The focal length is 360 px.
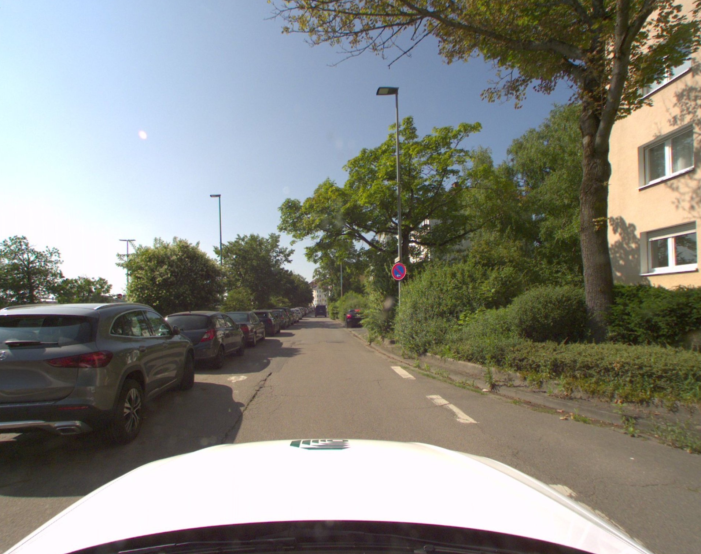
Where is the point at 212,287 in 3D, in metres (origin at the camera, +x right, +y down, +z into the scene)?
(-5.33, 0.38, 13.07)

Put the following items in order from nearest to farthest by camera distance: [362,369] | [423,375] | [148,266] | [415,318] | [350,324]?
[423,375]
[362,369]
[415,318]
[148,266]
[350,324]

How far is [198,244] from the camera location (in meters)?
13.3

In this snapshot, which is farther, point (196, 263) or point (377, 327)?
point (377, 327)

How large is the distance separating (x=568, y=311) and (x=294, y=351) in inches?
334

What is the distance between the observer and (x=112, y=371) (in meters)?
3.40

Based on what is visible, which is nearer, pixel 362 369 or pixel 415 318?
pixel 362 369

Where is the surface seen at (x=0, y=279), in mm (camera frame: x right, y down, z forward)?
(-36253, 162, 33105)

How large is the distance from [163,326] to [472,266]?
8193mm

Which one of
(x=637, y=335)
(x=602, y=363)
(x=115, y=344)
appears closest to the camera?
(x=115, y=344)

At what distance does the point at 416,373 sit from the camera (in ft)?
26.9

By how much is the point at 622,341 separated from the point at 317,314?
50.4 metres

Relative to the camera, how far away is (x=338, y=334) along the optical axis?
20399 millimetres

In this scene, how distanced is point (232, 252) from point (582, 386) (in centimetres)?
2666

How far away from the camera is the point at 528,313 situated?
7.13m

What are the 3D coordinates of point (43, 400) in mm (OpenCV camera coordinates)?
(-2979, 1165, 3055)

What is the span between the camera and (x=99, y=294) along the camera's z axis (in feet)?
163

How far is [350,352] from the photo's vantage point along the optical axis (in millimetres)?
11971

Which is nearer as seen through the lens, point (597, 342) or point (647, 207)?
point (597, 342)

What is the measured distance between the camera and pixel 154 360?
4505 mm

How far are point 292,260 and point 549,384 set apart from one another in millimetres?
28398

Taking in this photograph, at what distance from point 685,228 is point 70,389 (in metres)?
15.1

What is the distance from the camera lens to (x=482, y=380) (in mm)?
6901
